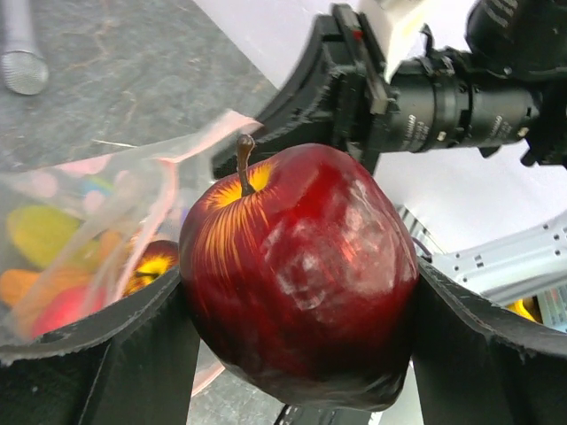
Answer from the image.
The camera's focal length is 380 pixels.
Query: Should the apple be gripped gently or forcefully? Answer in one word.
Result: Gently
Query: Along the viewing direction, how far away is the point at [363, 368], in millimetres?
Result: 103mm
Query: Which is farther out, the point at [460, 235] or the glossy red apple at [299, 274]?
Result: the point at [460, 235]
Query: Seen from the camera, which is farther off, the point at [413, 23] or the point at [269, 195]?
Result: the point at [413, 23]
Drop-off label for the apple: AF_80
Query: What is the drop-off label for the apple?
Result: AF_80
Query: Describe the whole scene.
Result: A shiny red apple with a short stem is held between the dark fingers of a gripper in the foreground. To the left, a clear plastic bag holding green, orange and red items lies on a mottled grey surface. Black robotic parts reach in from the upper right, in front of a pale background.
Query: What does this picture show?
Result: A black gripper is holding a shiny, dark red apple above a grey surface, next to a clear plastic bag of colourful items.
